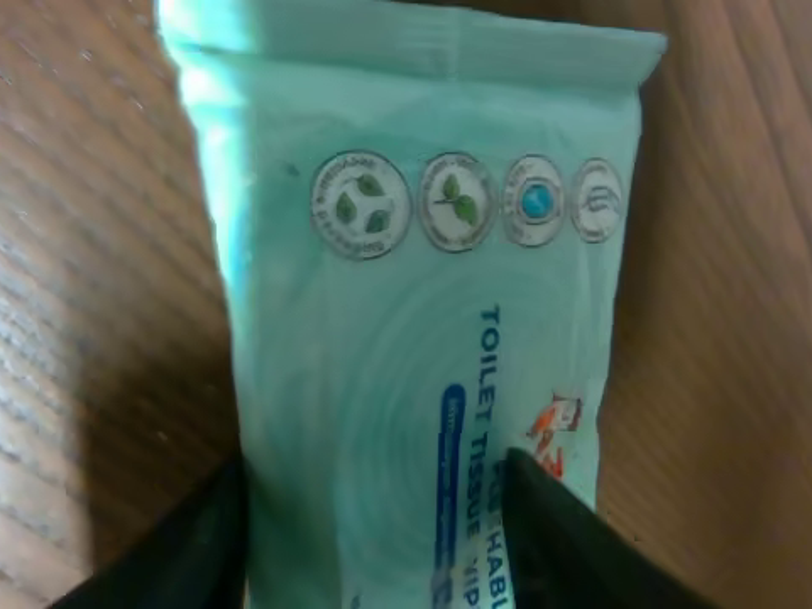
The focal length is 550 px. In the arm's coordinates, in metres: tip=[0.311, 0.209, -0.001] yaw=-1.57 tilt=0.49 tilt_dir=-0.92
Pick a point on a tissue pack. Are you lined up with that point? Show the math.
Tissue pack: at (398, 290)
Where the gripper would land: (357, 503)
Offset right in the picture ~ 0.000 m
Offset up in the picture ~ 0.038 m
Picture right, in the arm's axes = (cos(yaw), sin(yaw)) = (cos(-1.57), sin(-1.57)) = (0.001, -1.000)
Picture up, in the arm's axes = (-sin(yaw), cos(yaw)) = (1.000, 0.001)
Move = offset right * picture right + offset up * picture up = 0.000 * (0.001, -1.000) + 0.038 * (1.000, 0.001) = (0.038, 0.000) m
New position = tip + move = (0.311, 0.209) + (0.038, 0.000) = (0.349, 0.209) m
Length of the move = sqrt(0.038**2 + 0.000**2) = 0.038 m
Lined up (within 0.02 m)? 0.038 >= 0.02, so no
